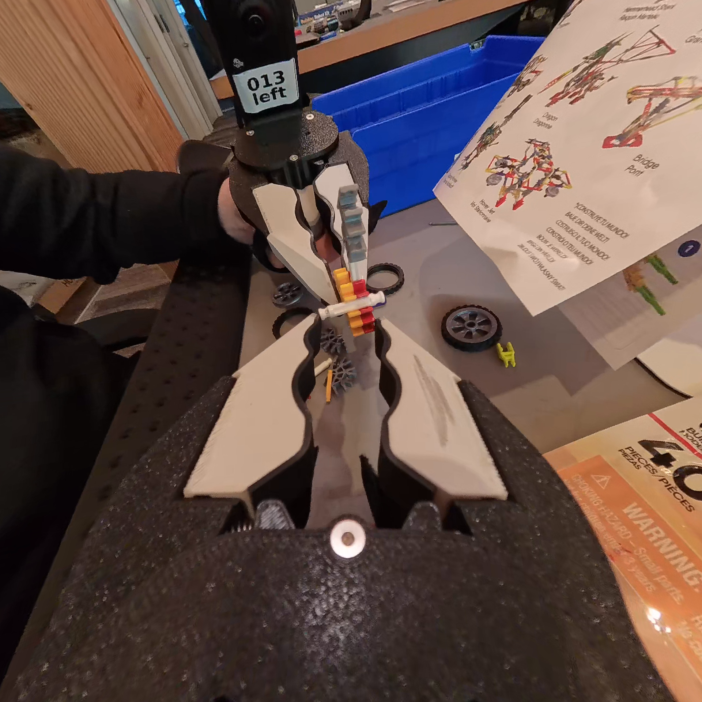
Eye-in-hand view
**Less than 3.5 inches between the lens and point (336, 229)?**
No

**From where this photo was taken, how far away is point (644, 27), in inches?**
4.8 inches or so.

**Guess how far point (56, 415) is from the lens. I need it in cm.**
Roughly 23.6 centimetres from the viewpoint.

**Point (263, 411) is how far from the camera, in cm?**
I'd estimate 8.2 centimetres.

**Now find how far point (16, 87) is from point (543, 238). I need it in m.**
My estimate is 0.856 metres.

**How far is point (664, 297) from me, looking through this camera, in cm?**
13.5 centimetres, roughly.

